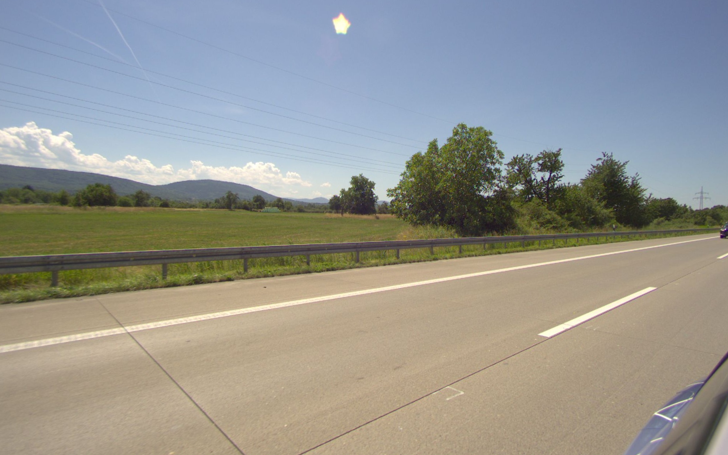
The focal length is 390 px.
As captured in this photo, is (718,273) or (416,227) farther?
(416,227)

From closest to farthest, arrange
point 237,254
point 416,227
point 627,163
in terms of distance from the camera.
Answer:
point 237,254 → point 416,227 → point 627,163

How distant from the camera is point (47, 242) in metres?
26.5

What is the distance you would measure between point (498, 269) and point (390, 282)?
4.33 meters

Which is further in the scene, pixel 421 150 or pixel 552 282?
pixel 421 150

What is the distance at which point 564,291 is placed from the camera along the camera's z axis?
819cm

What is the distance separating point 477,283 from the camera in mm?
9059

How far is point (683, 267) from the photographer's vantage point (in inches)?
502

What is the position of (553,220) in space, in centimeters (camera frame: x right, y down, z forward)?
(2067, -68, 4263)

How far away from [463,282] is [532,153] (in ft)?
156

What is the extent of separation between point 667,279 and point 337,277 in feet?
27.3

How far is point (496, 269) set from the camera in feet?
38.7

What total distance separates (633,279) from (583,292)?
298 centimetres

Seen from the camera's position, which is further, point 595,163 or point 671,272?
point 595,163

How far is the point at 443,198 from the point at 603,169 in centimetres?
4192

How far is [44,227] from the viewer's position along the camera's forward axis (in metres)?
40.5

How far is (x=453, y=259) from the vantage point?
14.4 metres

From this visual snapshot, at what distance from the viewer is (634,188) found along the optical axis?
63.2 m

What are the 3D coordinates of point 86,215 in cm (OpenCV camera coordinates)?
(-4747, -192, 6523)

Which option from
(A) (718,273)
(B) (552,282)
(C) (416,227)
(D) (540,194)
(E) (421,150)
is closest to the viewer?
(B) (552,282)

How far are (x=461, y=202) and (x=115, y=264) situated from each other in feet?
90.8

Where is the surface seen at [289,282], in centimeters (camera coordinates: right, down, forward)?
(-177, 124, 912)

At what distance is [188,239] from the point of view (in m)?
31.9
